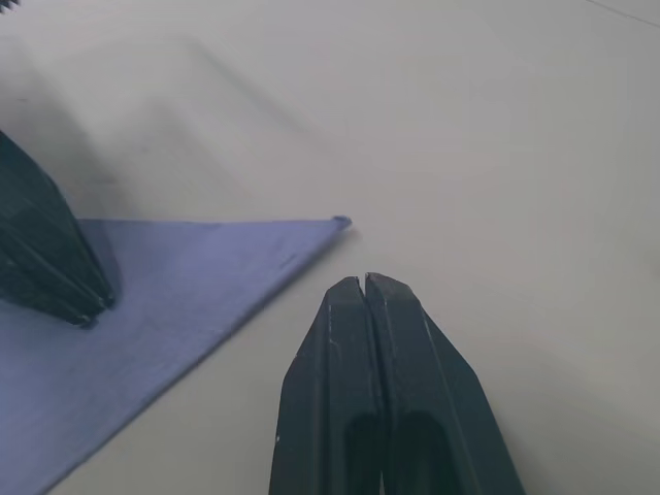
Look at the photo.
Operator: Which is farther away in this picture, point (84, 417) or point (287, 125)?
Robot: point (287, 125)
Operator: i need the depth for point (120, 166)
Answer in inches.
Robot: 5.8
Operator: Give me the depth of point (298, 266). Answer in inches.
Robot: 4.3
